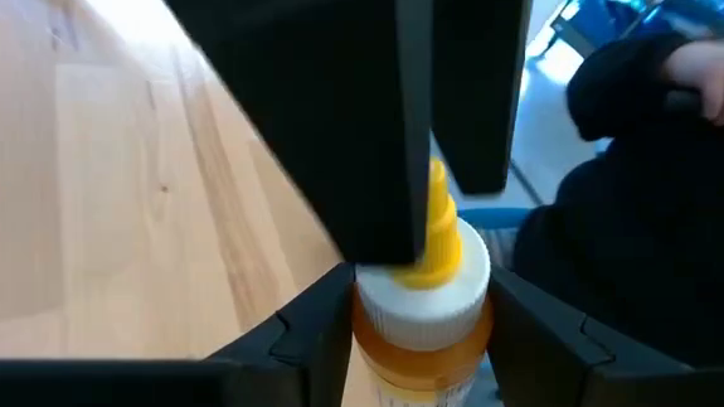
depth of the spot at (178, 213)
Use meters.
Approximately 0.311 m.
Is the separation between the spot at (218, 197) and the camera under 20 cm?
No.
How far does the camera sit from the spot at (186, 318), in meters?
Approximately 0.267 m.
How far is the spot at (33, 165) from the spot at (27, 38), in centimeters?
Approximately 14.3 cm.
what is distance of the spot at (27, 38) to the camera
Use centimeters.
Approximately 35.8 cm.
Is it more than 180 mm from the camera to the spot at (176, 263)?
Yes.
